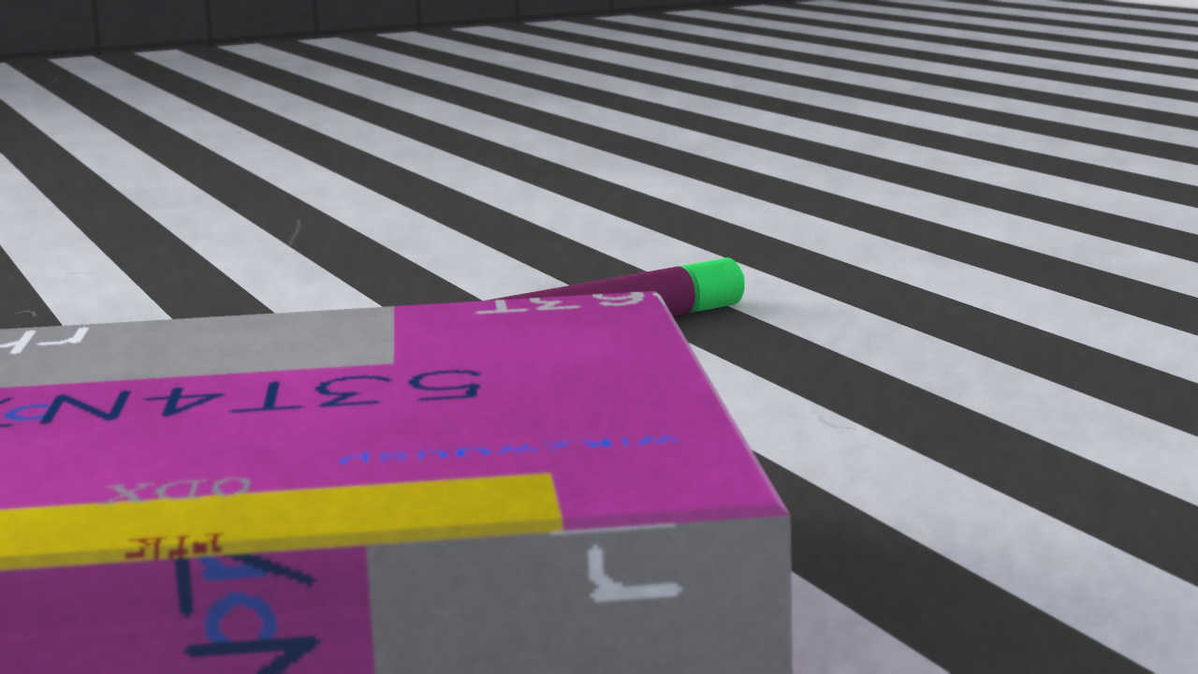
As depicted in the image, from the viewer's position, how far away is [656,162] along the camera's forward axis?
482 millimetres

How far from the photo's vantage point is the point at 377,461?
167 millimetres

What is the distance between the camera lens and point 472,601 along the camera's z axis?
15.2 cm

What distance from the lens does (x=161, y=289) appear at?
361 mm

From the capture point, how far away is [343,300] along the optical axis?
34.7cm

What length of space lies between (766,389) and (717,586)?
5.08 inches

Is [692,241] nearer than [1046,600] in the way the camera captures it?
No

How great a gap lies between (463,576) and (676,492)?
1.9 cm

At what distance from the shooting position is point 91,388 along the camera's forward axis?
7.64 inches

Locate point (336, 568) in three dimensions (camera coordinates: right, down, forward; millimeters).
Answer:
(-20, 18, 150)

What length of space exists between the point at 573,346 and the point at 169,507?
2.24 inches

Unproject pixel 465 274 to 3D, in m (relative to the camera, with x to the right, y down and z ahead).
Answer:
(-0.025, -0.012, 0.364)

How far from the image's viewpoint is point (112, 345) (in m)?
0.210

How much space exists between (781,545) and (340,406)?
0.166 ft

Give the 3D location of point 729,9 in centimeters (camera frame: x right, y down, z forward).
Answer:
(6.0, -15.1, 89.7)

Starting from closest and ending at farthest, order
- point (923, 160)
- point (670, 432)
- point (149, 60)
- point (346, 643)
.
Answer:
1. point (346, 643)
2. point (670, 432)
3. point (923, 160)
4. point (149, 60)

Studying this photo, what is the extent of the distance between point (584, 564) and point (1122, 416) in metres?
0.132

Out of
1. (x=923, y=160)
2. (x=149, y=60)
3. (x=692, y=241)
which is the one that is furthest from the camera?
(x=149, y=60)

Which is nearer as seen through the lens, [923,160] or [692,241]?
[692,241]

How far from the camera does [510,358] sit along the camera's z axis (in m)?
0.199

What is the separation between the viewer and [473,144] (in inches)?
20.55

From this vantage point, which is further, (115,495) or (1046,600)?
(1046,600)
